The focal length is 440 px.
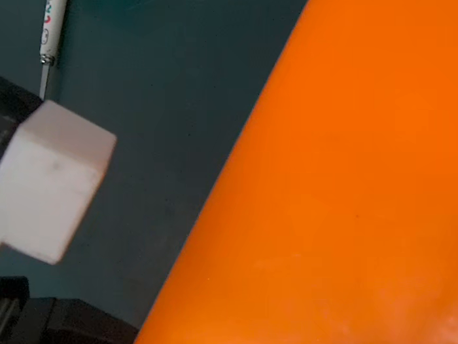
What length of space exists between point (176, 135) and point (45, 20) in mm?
168

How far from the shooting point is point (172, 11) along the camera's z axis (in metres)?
0.29

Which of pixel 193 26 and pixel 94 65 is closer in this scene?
pixel 193 26

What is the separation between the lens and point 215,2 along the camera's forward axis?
0.27m

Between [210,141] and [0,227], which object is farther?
[210,141]

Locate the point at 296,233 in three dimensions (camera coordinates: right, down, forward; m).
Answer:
(0.018, 0.015, 0.108)

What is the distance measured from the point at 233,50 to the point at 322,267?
17.2cm

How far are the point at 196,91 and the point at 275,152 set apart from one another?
0.506ft

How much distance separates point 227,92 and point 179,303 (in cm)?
14.2

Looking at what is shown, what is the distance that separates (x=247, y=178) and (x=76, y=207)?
4.3 centimetres

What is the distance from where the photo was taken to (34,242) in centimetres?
11.7

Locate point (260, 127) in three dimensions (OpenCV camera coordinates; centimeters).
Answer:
(1.0, -1.1, 12.1)

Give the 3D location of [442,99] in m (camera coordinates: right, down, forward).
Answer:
(0.047, -0.015, 0.090)

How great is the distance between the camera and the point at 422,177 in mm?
90

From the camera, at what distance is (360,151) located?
0.331ft

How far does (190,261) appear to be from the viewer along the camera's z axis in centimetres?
12.8

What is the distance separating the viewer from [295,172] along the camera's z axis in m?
0.11

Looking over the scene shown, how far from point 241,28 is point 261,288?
0.565 feet

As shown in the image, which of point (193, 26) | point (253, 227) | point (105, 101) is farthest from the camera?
point (105, 101)

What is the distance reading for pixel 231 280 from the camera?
0.12 m

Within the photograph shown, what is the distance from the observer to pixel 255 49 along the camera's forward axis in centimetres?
24.1

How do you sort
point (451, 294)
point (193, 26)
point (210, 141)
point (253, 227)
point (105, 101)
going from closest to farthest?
point (451, 294), point (253, 227), point (210, 141), point (193, 26), point (105, 101)

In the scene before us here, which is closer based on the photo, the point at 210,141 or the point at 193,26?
the point at 210,141
